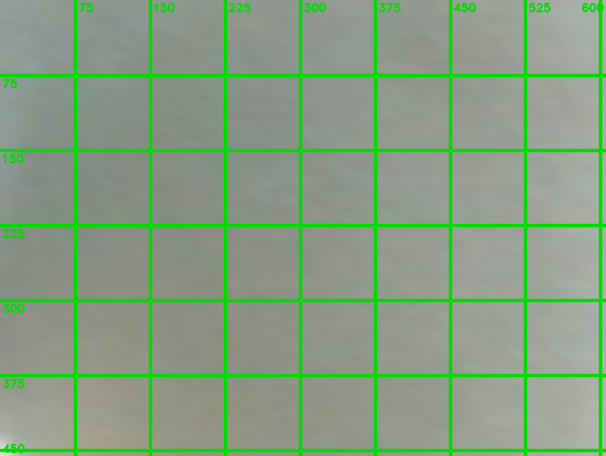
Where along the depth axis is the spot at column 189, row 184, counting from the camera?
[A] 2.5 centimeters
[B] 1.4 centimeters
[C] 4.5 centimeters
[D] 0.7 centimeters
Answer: C
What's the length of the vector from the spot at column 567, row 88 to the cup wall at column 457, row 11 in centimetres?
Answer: 0.6 centimeters
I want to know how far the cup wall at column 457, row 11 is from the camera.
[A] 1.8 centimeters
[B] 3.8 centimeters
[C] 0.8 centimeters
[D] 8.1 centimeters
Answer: B
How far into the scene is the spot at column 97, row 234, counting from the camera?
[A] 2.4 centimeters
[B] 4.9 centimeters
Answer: B
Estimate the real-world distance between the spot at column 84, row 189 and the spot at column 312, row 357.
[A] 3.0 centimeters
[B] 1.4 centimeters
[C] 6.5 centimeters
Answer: B
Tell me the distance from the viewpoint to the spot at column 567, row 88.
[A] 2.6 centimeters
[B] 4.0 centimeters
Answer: B
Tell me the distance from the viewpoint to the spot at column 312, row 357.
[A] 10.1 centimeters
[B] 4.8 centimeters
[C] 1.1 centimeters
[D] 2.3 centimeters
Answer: B
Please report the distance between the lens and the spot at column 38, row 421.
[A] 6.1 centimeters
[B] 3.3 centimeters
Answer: A
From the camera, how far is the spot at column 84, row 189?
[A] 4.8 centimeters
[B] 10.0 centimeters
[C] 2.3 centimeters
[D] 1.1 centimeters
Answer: A
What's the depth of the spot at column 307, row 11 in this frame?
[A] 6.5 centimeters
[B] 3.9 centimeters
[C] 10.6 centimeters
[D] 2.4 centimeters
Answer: B
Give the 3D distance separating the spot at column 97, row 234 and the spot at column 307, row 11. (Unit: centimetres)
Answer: 1.7 centimeters
